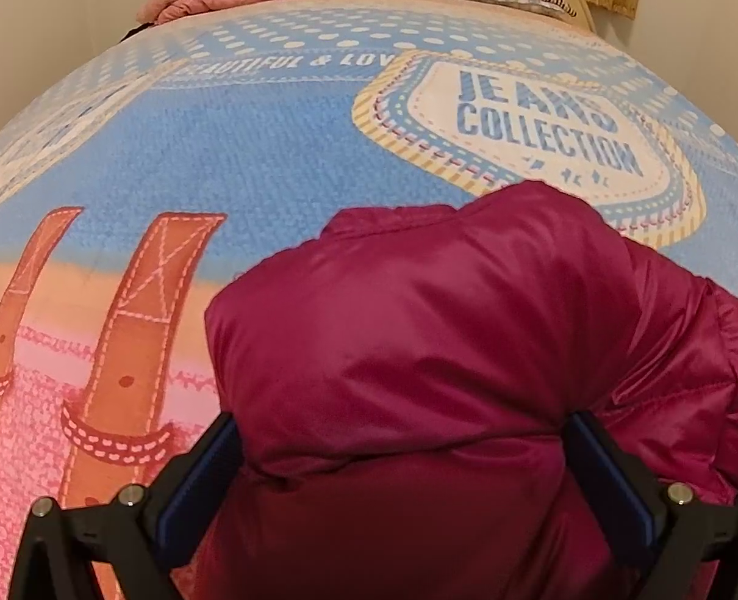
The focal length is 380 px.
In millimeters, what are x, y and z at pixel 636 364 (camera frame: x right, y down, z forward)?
(87, 21, 98)

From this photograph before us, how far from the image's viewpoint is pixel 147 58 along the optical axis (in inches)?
18.02

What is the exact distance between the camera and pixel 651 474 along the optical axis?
0.198ft

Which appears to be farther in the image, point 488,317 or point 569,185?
point 569,185

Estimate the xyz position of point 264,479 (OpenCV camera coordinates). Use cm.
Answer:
(-3.0, 4.9, 9.3)

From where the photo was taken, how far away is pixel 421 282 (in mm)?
88

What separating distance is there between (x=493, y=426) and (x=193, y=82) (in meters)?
0.439

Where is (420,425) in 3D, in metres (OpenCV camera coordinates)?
(0.012, 0.030, 0.085)

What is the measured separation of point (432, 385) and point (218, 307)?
6.5cm

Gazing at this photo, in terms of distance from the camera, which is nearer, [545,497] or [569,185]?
[545,497]

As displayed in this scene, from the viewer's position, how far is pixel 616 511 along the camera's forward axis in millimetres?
61

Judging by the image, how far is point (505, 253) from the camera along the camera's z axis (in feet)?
0.293

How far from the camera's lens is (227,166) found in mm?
223

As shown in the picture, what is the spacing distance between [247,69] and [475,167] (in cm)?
29.7

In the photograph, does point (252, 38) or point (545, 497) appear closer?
point (545, 497)

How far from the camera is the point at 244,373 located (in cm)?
9.6

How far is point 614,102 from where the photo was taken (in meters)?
0.333

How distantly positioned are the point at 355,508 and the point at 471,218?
82 millimetres

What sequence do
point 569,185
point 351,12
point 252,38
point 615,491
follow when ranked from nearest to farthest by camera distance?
point 615,491, point 569,185, point 252,38, point 351,12

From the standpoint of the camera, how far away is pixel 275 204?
199mm

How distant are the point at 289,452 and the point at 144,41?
962 millimetres

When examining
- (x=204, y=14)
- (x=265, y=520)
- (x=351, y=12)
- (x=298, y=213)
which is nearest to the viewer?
(x=265, y=520)

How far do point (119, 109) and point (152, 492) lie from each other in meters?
0.428
